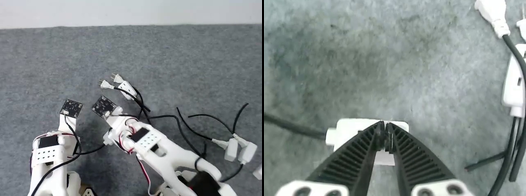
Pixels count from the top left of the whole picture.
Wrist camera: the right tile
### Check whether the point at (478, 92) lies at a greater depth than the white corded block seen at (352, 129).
Yep

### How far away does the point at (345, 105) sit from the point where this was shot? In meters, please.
0.147 meters

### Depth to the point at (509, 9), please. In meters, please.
0.171 meters

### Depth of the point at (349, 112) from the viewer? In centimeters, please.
14.7 centimeters

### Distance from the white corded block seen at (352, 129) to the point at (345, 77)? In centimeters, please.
4.3 centimeters

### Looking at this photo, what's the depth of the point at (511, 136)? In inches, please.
6.0 inches

